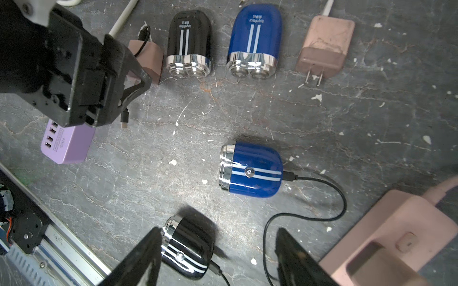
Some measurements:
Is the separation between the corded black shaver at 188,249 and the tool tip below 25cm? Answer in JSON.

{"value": true}

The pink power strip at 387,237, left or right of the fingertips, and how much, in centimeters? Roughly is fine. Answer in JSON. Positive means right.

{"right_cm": 16}

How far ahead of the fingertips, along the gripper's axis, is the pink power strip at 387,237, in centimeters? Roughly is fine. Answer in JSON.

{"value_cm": 4}

